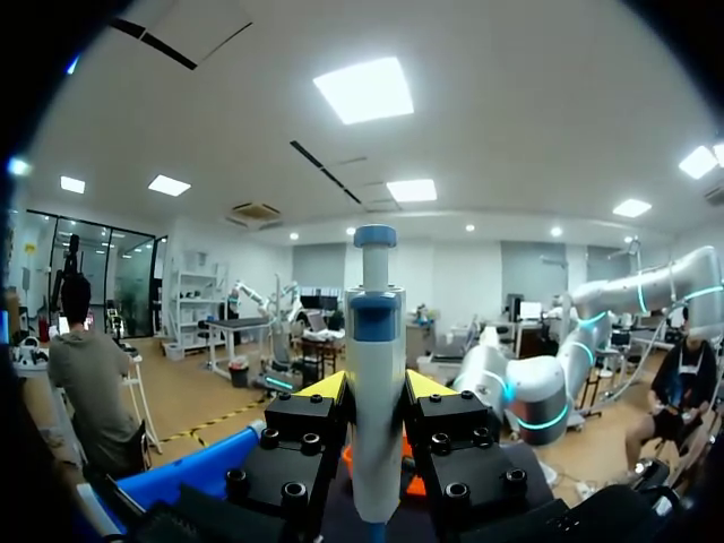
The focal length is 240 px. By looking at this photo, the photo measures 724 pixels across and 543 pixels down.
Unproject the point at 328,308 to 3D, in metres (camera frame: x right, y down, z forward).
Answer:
(-1.081, 0.611, 5.730)

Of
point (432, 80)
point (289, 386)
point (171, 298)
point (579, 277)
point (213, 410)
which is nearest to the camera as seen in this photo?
point (432, 80)

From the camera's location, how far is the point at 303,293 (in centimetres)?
596.9

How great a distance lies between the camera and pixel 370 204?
3.652 m

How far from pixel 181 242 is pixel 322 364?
3.488 metres

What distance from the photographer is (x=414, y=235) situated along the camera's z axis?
16.386 ft

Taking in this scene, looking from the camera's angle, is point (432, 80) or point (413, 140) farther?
point (413, 140)

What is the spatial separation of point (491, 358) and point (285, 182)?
314.2cm

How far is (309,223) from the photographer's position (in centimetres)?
430.7

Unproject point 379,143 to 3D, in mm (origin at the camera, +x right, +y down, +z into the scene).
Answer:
(58, -1335, 2019)

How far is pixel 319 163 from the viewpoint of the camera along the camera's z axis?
2.387 meters

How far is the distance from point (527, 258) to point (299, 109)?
519.1cm

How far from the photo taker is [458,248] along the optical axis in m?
5.019

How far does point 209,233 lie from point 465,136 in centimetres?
473.2

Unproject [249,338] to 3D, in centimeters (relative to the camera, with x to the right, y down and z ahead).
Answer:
(-285.4, 128.6, 491.7)

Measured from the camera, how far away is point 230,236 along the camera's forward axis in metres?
4.500

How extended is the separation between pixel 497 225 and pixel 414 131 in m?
2.765

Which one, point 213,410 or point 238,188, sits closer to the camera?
point 213,410

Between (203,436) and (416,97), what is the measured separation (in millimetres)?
3116

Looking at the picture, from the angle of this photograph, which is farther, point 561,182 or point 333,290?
point 333,290

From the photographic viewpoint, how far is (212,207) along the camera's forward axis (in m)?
3.332

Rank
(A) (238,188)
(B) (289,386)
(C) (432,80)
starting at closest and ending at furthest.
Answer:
(C) (432,80) < (B) (289,386) < (A) (238,188)

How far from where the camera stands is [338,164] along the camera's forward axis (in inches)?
95.71
